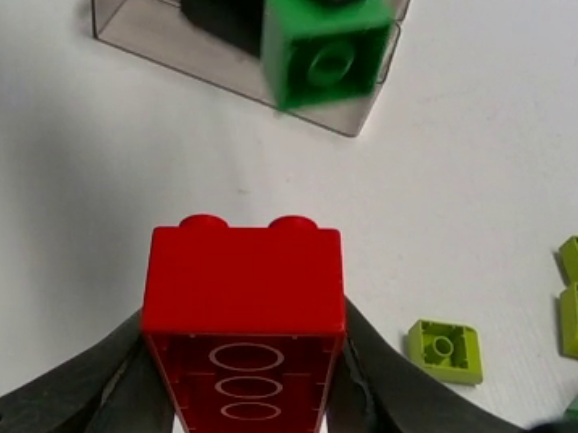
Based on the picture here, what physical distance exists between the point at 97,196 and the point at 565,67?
465 mm

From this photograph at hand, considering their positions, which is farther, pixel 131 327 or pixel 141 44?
pixel 141 44

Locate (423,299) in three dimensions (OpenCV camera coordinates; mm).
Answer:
(93, 58, 436)

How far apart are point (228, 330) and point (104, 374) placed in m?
0.020

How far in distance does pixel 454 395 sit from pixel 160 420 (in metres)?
0.059

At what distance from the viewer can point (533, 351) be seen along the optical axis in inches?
17.04

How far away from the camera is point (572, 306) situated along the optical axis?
44.0 centimetres

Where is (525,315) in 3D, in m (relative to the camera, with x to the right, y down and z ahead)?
(0.167, 0.071, 0.447)

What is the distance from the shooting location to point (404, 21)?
1.987 ft

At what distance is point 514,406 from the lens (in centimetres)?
40.7

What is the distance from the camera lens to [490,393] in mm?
407

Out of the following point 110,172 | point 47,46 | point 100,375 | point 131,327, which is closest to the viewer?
point 100,375

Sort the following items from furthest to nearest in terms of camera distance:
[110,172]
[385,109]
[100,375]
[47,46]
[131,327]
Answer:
[385,109] → [47,46] → [110,172] → [131,327] → [100,375]

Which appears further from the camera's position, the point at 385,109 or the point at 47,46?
the point at 385,109

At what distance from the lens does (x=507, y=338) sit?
1.423 ft

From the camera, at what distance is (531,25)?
650 millimetres

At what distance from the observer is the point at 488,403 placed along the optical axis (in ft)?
1.321

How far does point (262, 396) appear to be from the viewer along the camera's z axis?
125mm

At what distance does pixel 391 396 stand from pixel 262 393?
1.71 inches

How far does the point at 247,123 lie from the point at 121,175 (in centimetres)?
10.8

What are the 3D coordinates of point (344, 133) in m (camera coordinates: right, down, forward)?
(0.044, -0.065, 0.505)

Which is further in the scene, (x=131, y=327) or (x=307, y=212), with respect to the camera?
(x=307, y=212)

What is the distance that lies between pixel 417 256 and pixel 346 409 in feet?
1.192
